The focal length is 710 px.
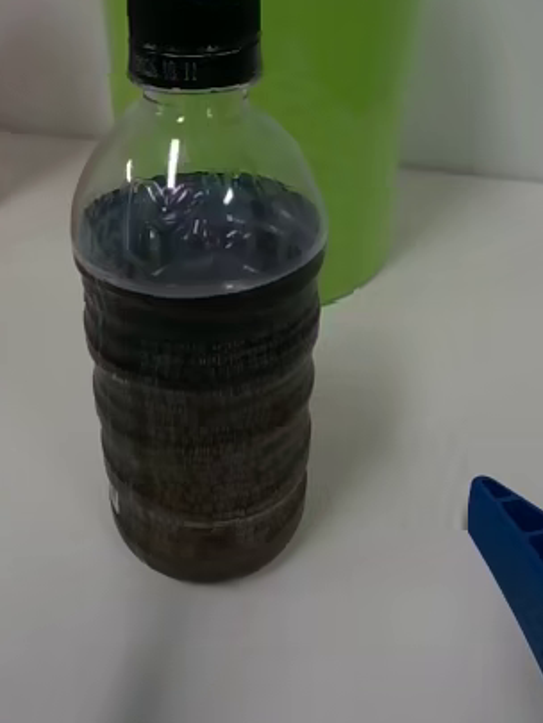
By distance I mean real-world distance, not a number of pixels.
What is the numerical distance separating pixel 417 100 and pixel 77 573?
1.262ft

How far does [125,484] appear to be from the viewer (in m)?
0.22

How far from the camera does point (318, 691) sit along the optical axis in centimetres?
21.6

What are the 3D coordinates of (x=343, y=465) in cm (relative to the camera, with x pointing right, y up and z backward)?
(2.8, -4.1, -28.7)

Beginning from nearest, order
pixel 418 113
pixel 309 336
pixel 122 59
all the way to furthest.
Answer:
pixel 309 336, pixel 122 59, pixel 418 113

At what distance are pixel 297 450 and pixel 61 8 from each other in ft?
1.39

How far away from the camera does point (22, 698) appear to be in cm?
20.8

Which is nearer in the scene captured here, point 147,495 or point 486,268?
point 147,495

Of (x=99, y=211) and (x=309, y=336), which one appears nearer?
(x=99, y=211)

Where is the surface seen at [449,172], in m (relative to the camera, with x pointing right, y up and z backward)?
(0.127, 0.136, -0.507)

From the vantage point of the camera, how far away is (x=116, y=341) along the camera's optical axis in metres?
0.18

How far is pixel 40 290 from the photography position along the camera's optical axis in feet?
1.24

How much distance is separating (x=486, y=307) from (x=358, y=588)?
187 mm

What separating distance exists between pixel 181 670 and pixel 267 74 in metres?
0.23

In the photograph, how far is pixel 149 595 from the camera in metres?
0.24

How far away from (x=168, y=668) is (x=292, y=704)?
1.49 inches

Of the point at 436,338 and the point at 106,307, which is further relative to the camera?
the point at 436,338

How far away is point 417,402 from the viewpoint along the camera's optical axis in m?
0.32

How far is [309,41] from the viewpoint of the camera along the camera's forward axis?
28.2cm

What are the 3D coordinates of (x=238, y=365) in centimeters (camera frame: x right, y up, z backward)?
(-0.9, -0.1, -18.1)

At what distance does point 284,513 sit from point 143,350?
0.09 metres

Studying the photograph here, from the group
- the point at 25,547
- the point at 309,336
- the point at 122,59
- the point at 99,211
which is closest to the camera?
the point at 99,211

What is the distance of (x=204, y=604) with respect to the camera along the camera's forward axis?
23.5 cm
